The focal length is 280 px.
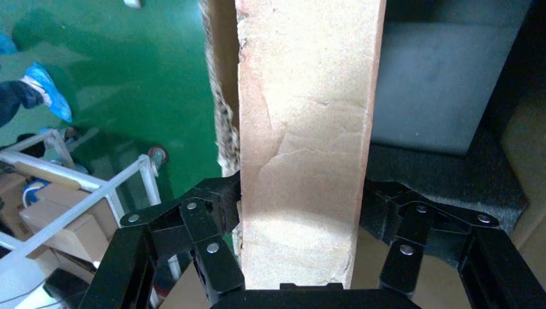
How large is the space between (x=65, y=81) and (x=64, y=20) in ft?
1.396

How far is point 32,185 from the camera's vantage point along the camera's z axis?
1370 millimetres

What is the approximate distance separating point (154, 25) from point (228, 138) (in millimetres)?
1241

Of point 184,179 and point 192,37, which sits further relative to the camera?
point 184,179

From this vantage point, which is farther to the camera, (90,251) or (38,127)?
(38,127)

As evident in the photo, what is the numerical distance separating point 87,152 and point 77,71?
2.438ft

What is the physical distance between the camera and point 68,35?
1.436 m

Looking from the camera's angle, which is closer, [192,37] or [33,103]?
[192,37]

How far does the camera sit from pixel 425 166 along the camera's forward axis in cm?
39.1

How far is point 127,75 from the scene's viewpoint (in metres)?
1.446

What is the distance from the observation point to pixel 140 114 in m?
1.594

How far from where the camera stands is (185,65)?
4.162 feet

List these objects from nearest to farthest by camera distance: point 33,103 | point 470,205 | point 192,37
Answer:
point 470,205 < point 192,37 < point 33,103

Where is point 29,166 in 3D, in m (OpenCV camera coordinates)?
(-1.227, 0.043, 1.393)

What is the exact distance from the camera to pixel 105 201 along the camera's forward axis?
4.222 ft

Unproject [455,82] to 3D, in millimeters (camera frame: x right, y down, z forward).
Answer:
(246, -102, 376)

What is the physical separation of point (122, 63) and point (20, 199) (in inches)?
32.88

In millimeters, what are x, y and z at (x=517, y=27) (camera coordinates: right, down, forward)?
(298, -160, 340)

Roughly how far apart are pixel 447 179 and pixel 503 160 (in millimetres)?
102

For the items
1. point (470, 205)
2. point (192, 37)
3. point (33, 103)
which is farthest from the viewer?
point (33, 103)

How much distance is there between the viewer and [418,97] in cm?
39.8

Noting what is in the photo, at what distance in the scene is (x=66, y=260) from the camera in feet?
5.411

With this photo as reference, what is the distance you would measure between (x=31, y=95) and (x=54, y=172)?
23.00 inches
